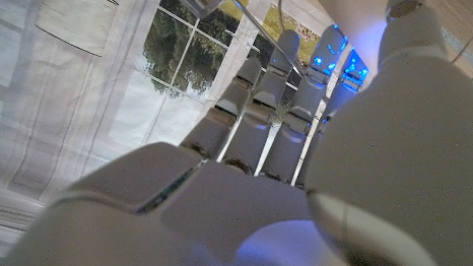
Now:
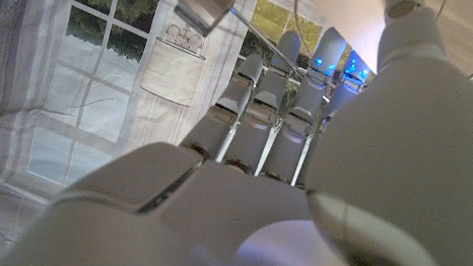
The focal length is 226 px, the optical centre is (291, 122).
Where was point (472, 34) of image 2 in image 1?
hidden
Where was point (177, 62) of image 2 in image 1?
[82, 3]
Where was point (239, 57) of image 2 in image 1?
[159, 8]
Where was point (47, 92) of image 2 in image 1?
out of view
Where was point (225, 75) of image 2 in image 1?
[144, 26]
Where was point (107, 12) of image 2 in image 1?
out of view
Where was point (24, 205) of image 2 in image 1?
out of view
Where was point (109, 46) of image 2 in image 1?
out of view
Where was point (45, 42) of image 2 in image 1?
out of view
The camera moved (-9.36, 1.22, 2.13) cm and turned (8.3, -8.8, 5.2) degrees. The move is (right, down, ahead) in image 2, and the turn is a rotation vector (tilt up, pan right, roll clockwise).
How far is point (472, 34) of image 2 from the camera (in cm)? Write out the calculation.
Same point in image 1: hidden, so can't triangulate
Estimated depth ≈ 36.3 cm
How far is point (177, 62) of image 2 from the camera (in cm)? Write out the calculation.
Same point in image 1: (82, 3)
Lens distortion: small, but non-square pixels can throw off triangulation
Estimated depth ≈ 49.5 cm
